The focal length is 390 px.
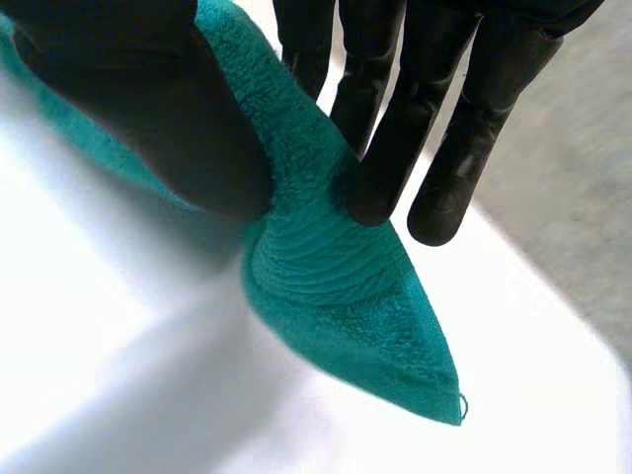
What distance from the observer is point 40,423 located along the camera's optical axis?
0.187 meters

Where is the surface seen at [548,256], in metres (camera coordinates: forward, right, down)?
(0.656, 0.401, 0.038)

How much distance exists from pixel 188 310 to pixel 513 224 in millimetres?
603

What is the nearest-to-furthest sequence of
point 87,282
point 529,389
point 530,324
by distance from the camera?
point 87,282, point 529,389, point 530,324

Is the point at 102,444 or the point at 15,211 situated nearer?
the point at 102,444

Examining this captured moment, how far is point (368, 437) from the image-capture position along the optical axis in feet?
0.915

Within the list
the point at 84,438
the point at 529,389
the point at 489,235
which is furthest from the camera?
the point at 489,235

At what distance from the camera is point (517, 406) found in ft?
1.305

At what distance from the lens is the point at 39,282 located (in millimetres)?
224

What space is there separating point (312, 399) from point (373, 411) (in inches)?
2.18

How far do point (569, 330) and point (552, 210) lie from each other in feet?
0.625

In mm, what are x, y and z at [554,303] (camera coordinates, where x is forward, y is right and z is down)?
(623, 390, 113)

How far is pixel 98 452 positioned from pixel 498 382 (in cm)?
37.1

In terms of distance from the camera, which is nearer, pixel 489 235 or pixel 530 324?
pixel 530 324

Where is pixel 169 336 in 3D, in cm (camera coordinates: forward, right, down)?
(24.4, -9.0, 6.5)

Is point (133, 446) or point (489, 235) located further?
point (489, 235)

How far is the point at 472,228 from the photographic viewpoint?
0.629 m

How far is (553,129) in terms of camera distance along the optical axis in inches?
23.68

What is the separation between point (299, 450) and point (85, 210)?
214 mm

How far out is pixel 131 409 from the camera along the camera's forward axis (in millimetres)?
211

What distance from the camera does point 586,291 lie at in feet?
2.090

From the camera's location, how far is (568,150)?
0.598 meters

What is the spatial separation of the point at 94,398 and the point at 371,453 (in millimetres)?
185
